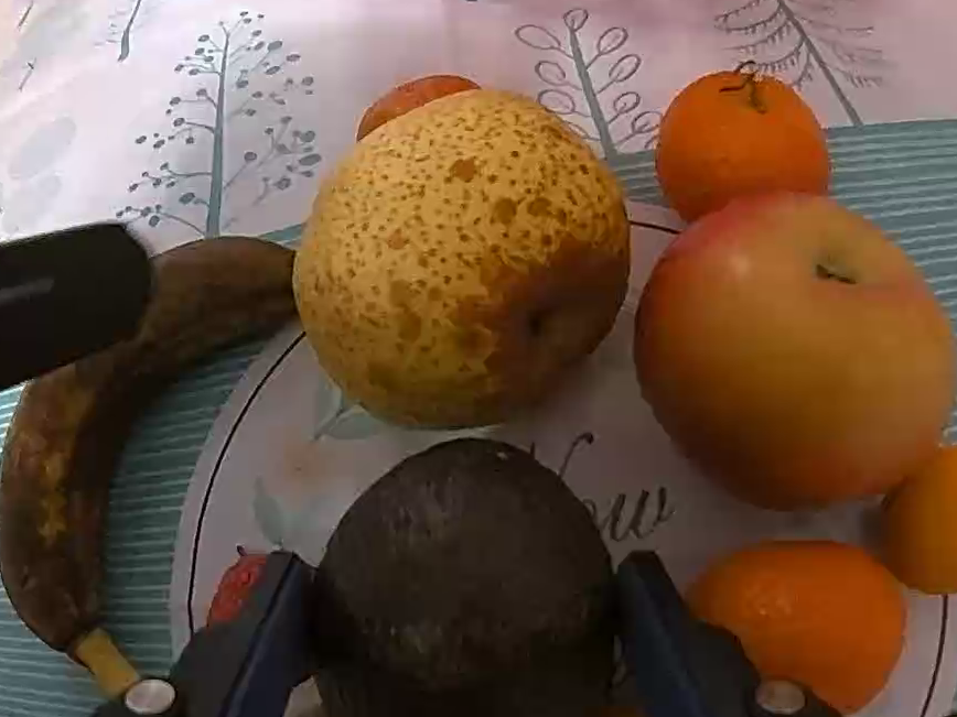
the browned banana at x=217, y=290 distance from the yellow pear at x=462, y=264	8.9 cm
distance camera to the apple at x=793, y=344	10.0 cm
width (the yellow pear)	6.7 cm
